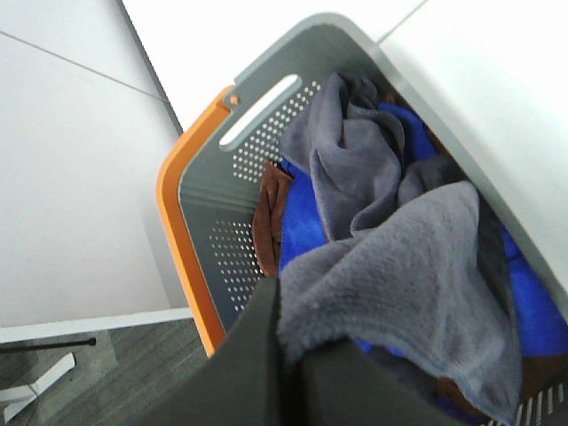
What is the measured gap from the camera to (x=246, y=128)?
47.6 cm

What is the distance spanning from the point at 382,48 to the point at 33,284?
18.62 inches

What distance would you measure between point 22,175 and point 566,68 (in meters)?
0.581

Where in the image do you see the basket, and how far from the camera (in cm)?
(209, 204), 51.3 cm

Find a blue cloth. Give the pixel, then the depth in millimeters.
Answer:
(302,223), 499 millimeters

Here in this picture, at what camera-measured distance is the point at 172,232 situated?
1.497ft

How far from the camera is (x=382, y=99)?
47.0cm

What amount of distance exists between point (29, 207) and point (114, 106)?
247mm

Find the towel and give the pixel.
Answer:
[390,267]

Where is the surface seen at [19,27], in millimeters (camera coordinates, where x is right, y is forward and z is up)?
(-360, 606, 229)

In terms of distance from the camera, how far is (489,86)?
480 mm

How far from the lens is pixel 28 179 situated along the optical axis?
489 millimetres

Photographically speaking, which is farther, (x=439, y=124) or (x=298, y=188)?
(x=298, y=188)

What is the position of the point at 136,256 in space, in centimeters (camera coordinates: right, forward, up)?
(-18.1, 54.5, -7.7)

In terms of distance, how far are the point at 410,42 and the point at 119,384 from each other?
184.4 cm

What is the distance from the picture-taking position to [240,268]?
0.498 m

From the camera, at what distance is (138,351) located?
181.7 centimetres

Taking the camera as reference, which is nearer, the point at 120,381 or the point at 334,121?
the point at 334,121

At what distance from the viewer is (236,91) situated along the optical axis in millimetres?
430

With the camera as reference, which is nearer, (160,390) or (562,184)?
(562,184)
